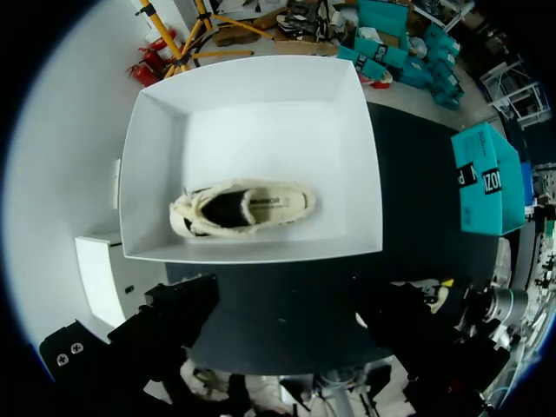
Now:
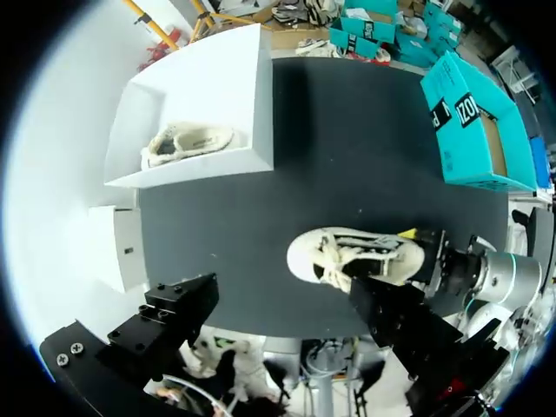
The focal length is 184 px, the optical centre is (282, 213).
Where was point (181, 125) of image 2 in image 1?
[244, 183]
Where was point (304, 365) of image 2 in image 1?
[318, 378]
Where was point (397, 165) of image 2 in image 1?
[434, 224]
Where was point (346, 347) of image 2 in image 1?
hidden
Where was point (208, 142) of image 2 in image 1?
[274, 203]
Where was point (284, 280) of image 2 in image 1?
[347, 329]
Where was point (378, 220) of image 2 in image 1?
[418, 270]
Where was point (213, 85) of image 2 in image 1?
[262, 118]
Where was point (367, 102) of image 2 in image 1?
[417, 164]
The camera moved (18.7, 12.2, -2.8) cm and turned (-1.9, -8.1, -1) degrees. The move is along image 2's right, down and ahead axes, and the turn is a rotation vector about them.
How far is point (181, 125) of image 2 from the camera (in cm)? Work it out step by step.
Same point in image 1: (244, 183)
Lens distortion: too large to triangulate
Estimated depth ≈ 29.9 cm
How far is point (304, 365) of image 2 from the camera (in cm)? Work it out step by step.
Same point in image 1: (318, 378)
Lens distortion: too large to triangulate
Estimated depth ≈ 81.1 cm
